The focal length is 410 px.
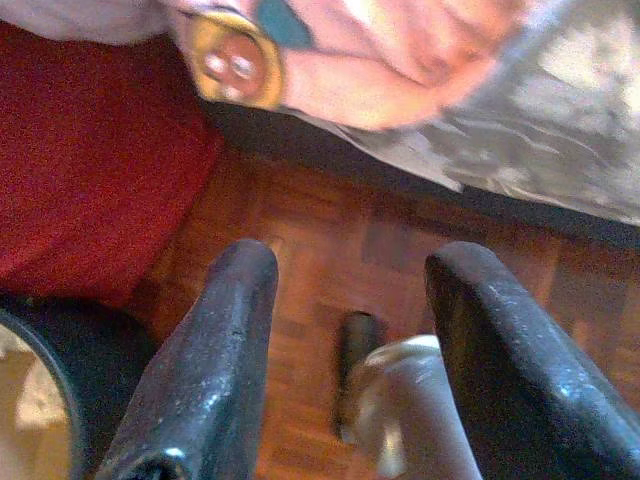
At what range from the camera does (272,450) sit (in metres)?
0.650

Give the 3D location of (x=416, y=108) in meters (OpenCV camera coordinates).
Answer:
(0.066, -0.091, 0.277)

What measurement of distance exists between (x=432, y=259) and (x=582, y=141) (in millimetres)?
314

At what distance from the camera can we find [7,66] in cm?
31.8

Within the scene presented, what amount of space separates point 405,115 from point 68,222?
0.382 metres

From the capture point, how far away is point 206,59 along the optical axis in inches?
11.68

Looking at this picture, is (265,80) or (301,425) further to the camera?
(301,425)

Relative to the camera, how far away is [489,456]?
0.069m

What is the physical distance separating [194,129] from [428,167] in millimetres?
324

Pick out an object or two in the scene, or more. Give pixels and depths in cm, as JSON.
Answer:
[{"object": "red cushion", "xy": [90, 170], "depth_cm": 43.5}, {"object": "pink blanket", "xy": [400, 59], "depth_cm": 27.3}]

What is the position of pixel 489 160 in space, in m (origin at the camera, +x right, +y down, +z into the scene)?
(0.174, -0.082, 0.413)

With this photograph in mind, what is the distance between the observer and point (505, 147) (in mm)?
381

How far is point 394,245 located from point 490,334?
0.604 meters

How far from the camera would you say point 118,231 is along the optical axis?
52.5cm

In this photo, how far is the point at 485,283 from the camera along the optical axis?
75 millimetres

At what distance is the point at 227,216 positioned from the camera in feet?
2.248

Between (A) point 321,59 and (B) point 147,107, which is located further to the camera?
(B) point 147,107

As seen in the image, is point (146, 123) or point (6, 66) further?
point (146, 123)
